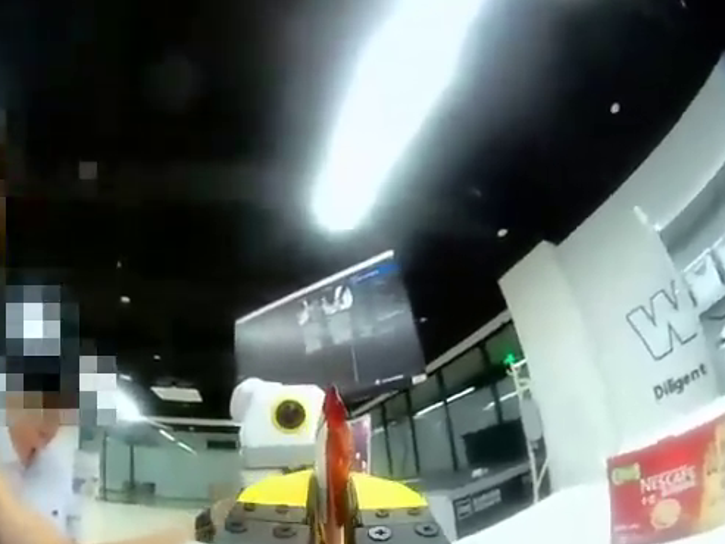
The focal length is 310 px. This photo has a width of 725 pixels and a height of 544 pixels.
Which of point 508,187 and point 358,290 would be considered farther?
point 508,187

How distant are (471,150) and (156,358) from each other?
4.174 meters

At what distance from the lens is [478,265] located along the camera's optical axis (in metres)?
2.832

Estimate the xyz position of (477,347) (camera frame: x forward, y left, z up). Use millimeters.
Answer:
(3868, -1548, -955)

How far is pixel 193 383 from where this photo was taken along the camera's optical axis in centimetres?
393.9

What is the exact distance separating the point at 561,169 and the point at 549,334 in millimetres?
1385

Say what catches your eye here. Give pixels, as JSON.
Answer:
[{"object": "red Nescafe box", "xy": [671, 484]}]

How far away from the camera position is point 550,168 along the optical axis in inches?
81.21

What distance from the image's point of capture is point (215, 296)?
106.12 inches

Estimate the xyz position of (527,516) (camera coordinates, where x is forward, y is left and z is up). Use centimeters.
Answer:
(58.5, -50.2, -65.5)

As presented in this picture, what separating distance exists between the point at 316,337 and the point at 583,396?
2.268 metres

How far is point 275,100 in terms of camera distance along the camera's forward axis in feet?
5.213

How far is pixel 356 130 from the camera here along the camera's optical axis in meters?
1.598

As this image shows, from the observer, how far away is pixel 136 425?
3757 millimetres

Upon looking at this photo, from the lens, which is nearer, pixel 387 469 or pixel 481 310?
pixel 481 310

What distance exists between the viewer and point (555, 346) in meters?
2.225

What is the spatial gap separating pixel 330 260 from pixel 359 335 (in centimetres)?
187.5

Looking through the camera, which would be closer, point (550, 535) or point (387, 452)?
point (550, 535)
